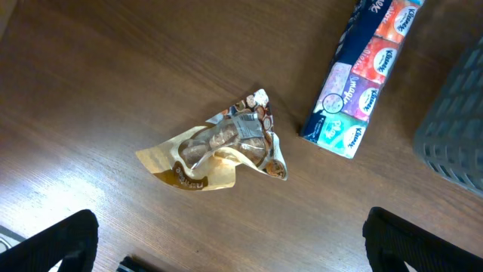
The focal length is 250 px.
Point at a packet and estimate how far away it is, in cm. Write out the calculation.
Pixel: (193, 162)
Edges: (171, 185), (274, 134)
Apparent size = sqrt((274 - 171)^2 + (185 - 134)^2) = 115 px
Physical size ≈ 16.3 cm
Distance = focal length * physical size / apparent size = 250 * 16.3 / 115 = 35.4 cm
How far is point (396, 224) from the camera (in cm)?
7.3
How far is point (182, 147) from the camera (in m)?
0.37
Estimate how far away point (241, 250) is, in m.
0.40
